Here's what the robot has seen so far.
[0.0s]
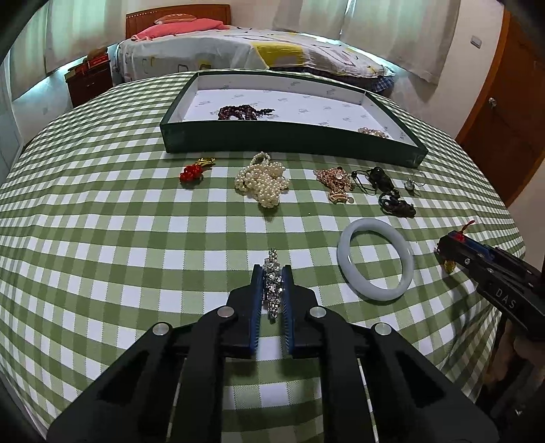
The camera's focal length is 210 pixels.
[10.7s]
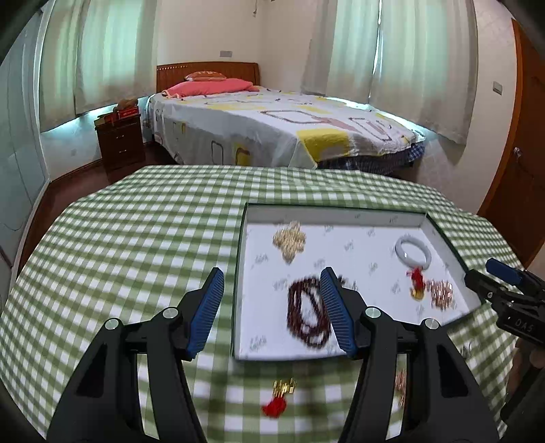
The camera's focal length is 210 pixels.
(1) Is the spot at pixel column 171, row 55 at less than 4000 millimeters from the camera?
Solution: Yes
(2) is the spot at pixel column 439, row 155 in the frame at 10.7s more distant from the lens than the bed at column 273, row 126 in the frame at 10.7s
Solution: Yes
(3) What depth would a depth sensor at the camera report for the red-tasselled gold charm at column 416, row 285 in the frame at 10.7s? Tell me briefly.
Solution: It's roughly 219 millimeters from the lens.
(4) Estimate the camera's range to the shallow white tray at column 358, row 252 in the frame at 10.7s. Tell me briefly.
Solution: I'd estimate 275 millimeters.
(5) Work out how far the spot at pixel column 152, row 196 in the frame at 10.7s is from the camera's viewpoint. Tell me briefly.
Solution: 351 millimeters.
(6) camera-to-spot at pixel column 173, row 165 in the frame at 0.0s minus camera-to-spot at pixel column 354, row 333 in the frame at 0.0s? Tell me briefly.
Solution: 112 millimeters more distance.
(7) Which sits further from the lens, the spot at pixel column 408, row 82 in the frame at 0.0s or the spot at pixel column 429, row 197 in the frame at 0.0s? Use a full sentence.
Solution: That's the spot at pixel column 408, row 82 in the frame at 0.0s.
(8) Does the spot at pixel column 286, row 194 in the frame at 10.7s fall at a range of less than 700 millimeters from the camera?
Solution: Yes
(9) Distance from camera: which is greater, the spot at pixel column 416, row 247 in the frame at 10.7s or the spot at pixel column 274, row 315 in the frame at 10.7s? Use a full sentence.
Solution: I'd go with the spot at pixel column 416, row 247 in the frame at 10.7s.
